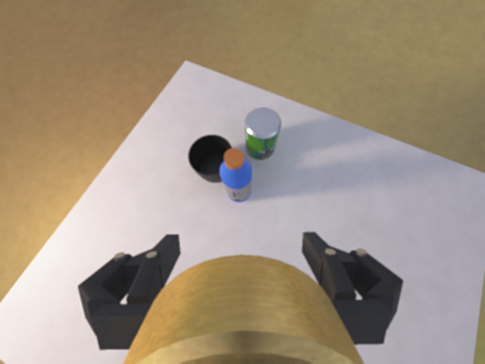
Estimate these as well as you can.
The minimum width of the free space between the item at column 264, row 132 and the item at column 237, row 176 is 0.06 meters.
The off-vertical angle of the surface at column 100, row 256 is 90 deg.
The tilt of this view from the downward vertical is 18 deg.
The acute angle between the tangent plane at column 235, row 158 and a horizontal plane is 1 deg.
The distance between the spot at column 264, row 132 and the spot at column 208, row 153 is 0.16 meters.
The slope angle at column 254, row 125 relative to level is 1 deg.
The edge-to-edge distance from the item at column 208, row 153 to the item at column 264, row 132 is 0.04 meters.
